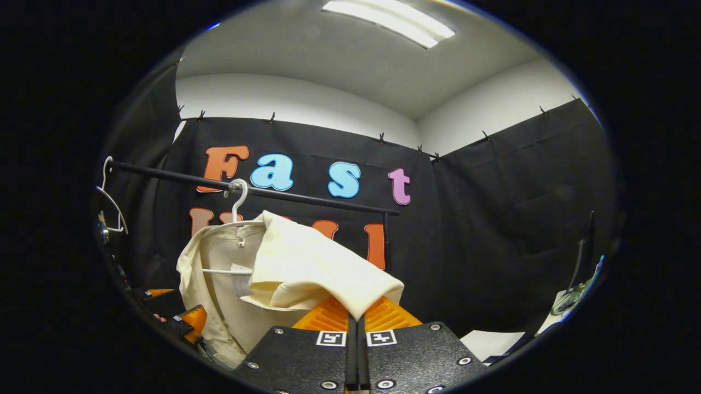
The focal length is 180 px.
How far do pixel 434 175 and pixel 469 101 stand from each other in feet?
6.310

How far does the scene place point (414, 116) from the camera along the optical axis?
2744 millimetres

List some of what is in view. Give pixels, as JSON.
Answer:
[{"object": "shirt", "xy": [306, 268]}, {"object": "empty hanger", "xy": [109, 202]}]

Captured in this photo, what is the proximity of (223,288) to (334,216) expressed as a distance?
0.680 meters

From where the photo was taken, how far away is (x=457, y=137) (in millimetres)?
1934

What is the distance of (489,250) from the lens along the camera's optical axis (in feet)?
2.630

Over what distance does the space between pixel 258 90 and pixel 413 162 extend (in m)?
2.286

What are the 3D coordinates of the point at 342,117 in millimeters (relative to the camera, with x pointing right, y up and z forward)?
(-137, 1372, 2256)

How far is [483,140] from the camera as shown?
3.288ft

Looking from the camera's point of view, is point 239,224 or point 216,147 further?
point 216,147

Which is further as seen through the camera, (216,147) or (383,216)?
(216,147)

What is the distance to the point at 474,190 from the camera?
1.009m

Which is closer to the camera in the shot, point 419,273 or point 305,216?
point 305,216

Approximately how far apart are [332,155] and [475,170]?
3.357ft

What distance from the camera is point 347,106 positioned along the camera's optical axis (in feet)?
7.737

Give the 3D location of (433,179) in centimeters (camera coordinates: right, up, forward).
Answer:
(65.0, 19.5, 128.3)

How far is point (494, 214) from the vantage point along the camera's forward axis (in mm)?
840

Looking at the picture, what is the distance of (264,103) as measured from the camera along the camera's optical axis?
1.722m
